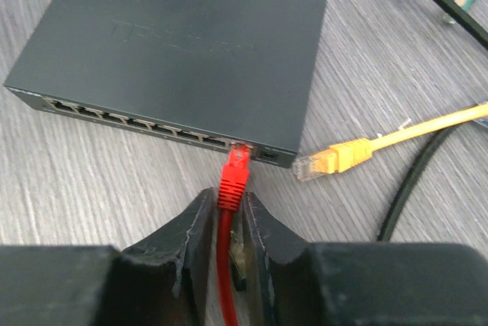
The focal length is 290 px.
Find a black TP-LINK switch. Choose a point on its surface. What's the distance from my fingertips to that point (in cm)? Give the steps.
Where the fingertips would meet: pixel (225, 197), depth ≈ 14.9 cm
Black TP-LINK switch: pixel (188, 71), depth ≈ 15.5 cm
Ahead = object depth - fingertip depth = 15.5 - 14.9 = 0.6 cm
Right of the fingertips ≈ -2.0 cm
Down from the fingertips ≈ -6.6 cm
Straight-line distance = √(ahead² + right² + down²) = √(0.6² + (-2.0)² + (-6.6)²) = 6.9 cm
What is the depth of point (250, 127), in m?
0.146
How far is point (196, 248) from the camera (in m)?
0.090
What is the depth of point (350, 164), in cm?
15.7
